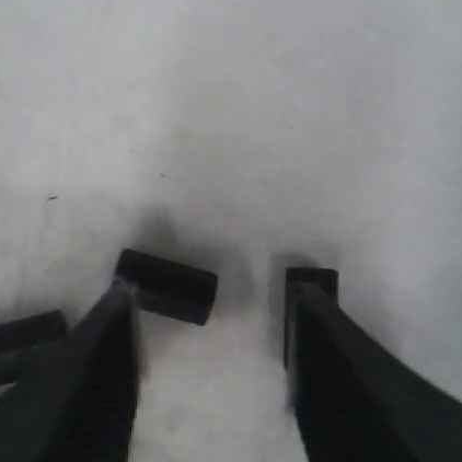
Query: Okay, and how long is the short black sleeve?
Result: roughly 0.033m
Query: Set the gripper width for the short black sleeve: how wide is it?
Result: roughly 0.018m
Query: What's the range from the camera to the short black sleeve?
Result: roughly 0.174m
